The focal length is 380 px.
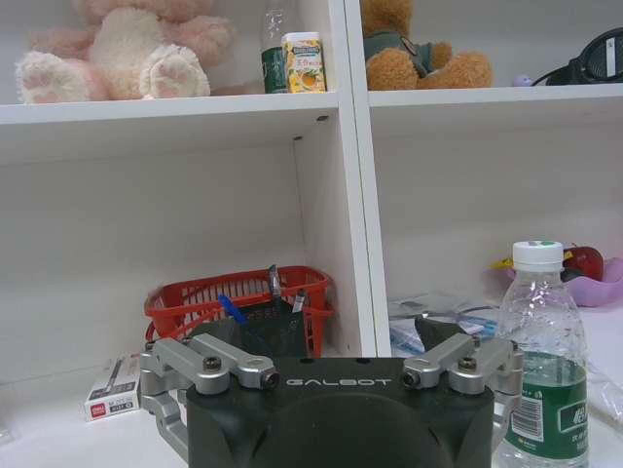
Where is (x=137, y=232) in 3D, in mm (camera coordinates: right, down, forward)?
(-270, -8, 606)

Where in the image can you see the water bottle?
(542, 363)

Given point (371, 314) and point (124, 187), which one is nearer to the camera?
point (371, 314)

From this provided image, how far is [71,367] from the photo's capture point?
595mm

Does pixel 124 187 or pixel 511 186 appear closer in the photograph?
pixel 124 187

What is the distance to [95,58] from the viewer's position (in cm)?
46.1

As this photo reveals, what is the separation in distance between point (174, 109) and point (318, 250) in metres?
0.295

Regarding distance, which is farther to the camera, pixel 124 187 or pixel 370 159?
pixel 124 187

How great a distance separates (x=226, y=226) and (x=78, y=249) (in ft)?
0.748

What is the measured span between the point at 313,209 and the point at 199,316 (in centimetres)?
23.4

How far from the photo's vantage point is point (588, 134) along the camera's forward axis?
81.6cm

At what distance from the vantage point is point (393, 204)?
2.345ft

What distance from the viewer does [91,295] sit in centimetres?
59.5

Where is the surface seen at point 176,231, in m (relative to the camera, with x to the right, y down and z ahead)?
(-0.213, -0.010, 0.620)

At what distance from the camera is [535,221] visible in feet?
2.618

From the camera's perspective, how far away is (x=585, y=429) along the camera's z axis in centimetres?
26.4

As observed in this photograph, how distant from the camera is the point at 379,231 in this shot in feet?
1.479

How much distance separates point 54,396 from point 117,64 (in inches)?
17.33
